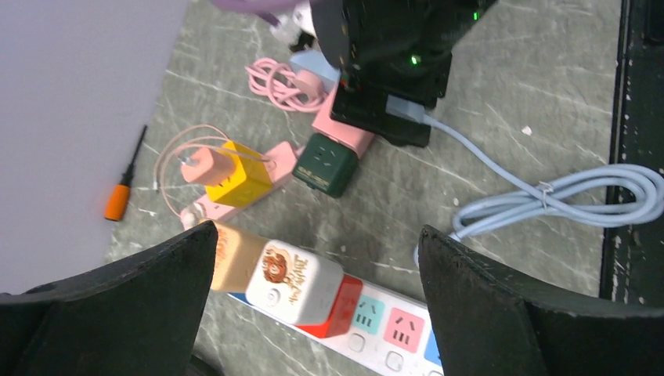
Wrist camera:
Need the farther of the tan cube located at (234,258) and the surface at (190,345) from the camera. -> tan cube located at (234,258)
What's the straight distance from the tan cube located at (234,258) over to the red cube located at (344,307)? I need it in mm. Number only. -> 117
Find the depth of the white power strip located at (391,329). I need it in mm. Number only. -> 340
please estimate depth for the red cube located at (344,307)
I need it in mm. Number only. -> 330
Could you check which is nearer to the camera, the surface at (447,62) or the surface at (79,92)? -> surface at (447,62)
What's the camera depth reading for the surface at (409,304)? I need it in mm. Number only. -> 339
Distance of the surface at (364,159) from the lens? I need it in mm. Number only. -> 435
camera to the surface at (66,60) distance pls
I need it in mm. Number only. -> 510
